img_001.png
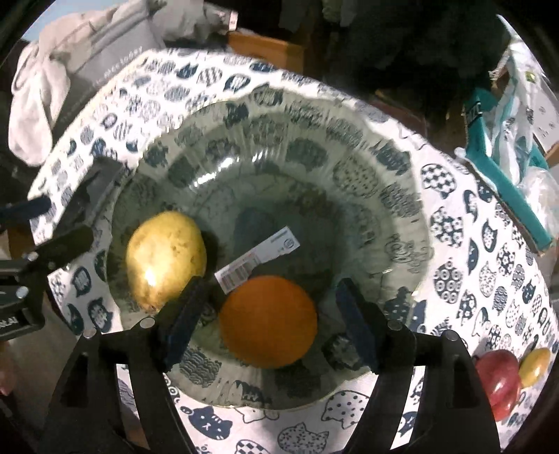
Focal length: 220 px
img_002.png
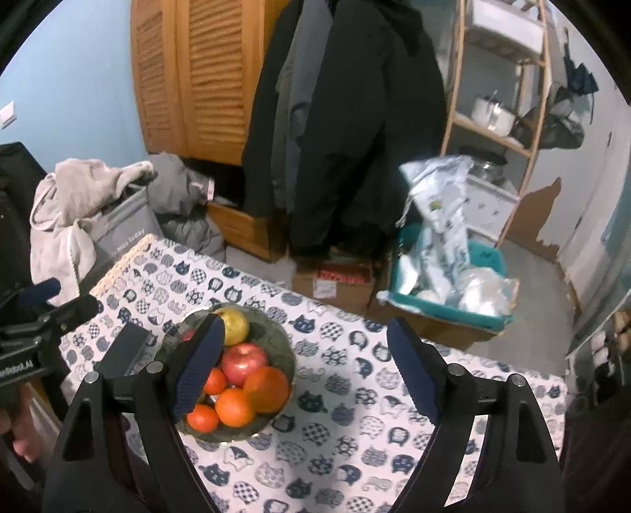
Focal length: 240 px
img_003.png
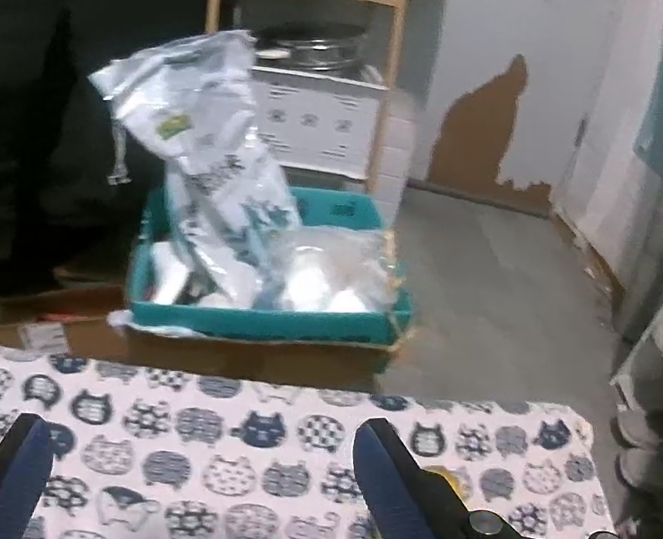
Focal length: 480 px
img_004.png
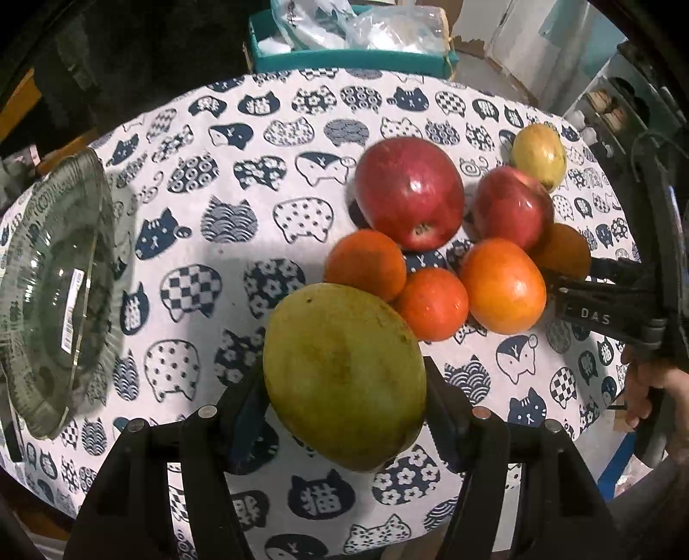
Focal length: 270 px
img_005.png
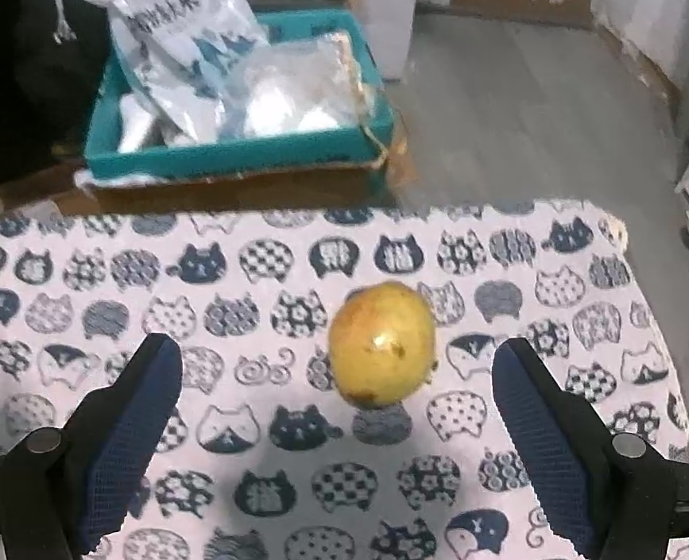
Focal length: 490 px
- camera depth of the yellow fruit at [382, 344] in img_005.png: 29 centimetres.
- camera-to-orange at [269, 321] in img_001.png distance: 11 centimetres.
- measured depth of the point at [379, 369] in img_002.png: 36 centimetres.
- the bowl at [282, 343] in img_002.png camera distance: 40 centimetres.
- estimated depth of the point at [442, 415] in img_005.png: 33 centimetres.
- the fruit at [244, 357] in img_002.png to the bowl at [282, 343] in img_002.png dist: 9 centimetres.
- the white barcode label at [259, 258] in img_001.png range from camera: 18 centimetres.
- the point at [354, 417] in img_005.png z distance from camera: 33 centimetres.
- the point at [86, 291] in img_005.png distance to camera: 36 centimetres.
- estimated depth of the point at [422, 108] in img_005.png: 114 centimetres.
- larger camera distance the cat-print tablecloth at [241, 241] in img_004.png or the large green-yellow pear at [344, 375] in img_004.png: The cat-print tablecloth.
